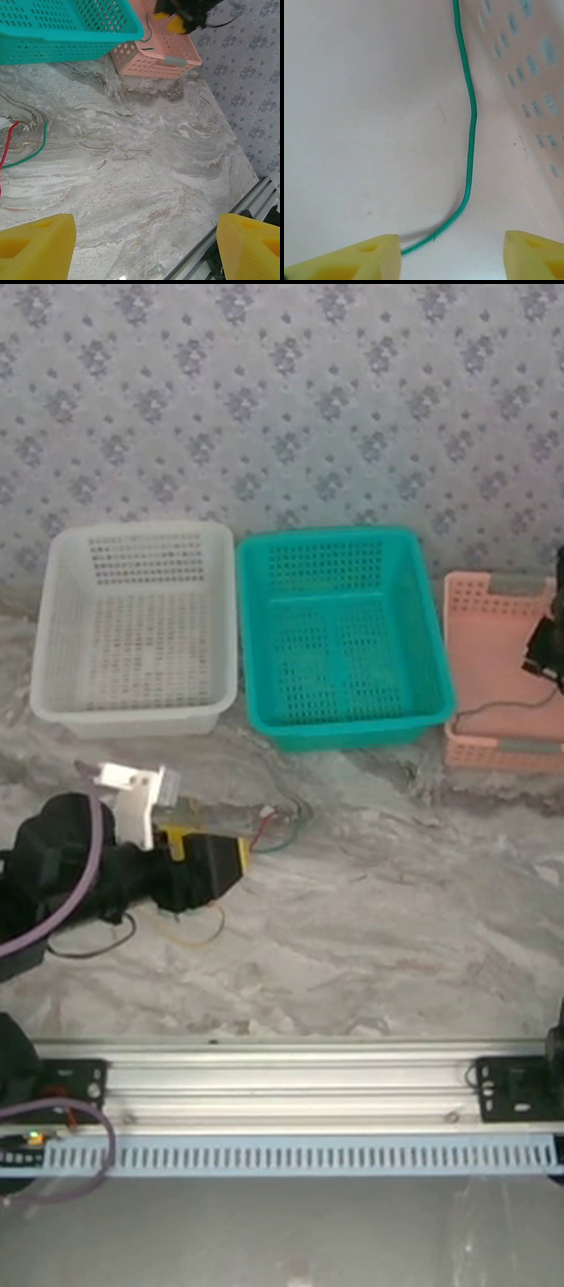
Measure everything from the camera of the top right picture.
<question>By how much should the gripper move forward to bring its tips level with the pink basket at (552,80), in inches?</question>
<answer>0.5 inches</answer>
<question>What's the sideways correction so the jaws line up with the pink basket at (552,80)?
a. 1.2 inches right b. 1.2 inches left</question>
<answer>a. 1.2 inches right</answer>
